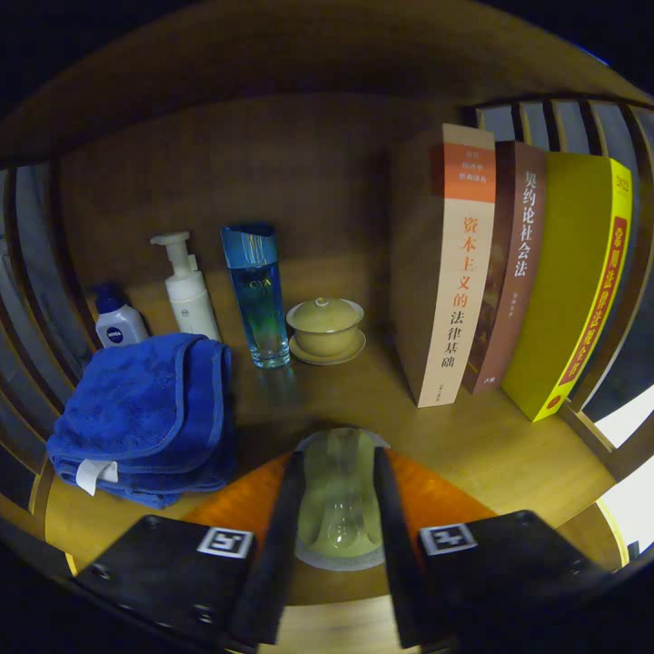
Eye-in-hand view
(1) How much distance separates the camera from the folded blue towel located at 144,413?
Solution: 18.0 cm
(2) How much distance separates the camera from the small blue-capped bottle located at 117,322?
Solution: 28.1 cm
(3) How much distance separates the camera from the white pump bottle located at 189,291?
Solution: 28.7 cm
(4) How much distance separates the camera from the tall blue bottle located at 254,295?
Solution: 28.5 cm
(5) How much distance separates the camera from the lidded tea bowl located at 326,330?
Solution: 29.4 cm
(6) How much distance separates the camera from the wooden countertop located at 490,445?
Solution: 21.9 cm
